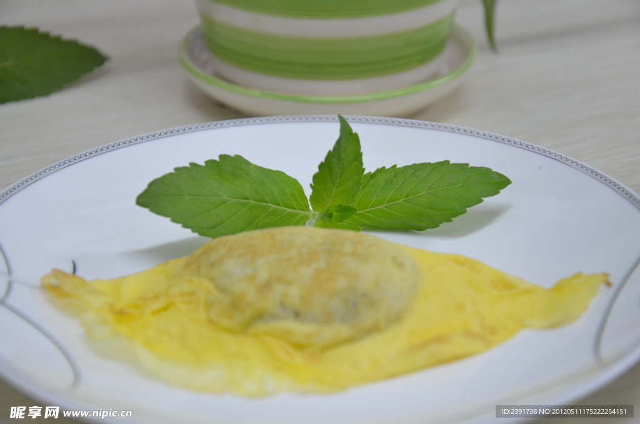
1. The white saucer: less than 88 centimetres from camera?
Yes.
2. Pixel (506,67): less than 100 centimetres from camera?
Yes.
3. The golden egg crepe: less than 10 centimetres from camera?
No.
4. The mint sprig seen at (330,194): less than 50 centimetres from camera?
Yes.
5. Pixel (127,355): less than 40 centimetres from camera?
Yes.
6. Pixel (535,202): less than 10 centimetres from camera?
No.
